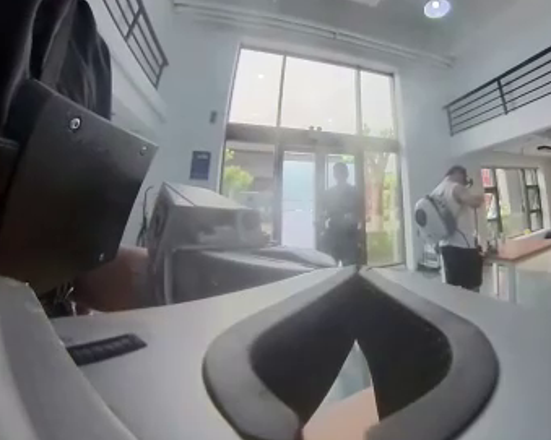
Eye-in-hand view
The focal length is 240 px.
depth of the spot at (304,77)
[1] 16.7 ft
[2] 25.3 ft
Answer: [1] 16.7 ft
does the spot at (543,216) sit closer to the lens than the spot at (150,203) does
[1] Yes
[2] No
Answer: [2] No
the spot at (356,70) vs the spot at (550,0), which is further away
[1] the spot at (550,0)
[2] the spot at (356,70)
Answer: [2] the spot at (356,70)
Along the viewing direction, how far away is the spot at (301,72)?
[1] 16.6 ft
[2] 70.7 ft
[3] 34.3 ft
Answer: [1] 16.6 ft
